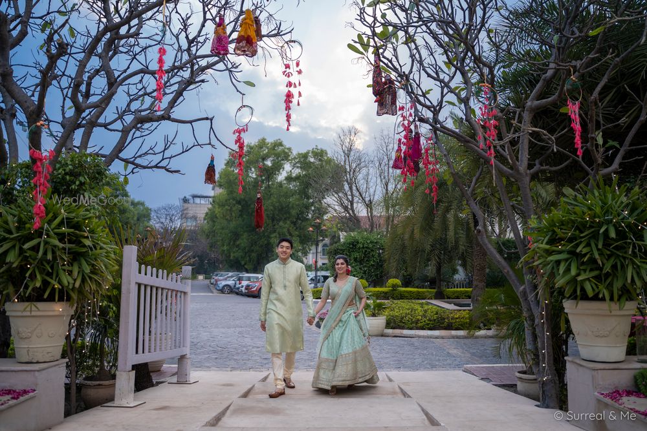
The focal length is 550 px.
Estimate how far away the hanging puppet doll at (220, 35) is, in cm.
512.5
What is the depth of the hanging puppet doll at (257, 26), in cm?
546.5
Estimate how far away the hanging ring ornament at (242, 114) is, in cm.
616.0
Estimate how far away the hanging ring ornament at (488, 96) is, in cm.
616.8
